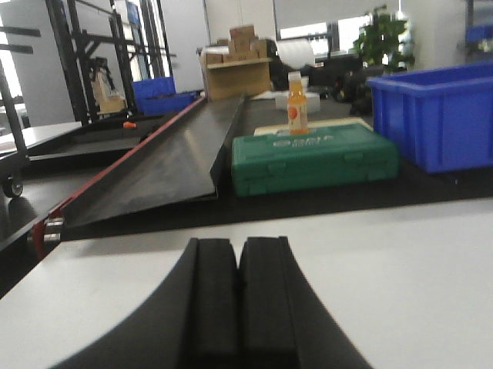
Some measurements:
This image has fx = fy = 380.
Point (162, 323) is 11 inches above the tabletop.
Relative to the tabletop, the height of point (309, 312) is 10 inches.
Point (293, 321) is 10 inches above the tabletop.
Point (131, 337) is 11 inches above the tabletop.
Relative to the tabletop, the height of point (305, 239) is 0 inches.
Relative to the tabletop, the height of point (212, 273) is 11 inches.
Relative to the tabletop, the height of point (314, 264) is 0 inches.
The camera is 13 inches above the tabletop.
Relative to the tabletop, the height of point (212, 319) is 10 inches.
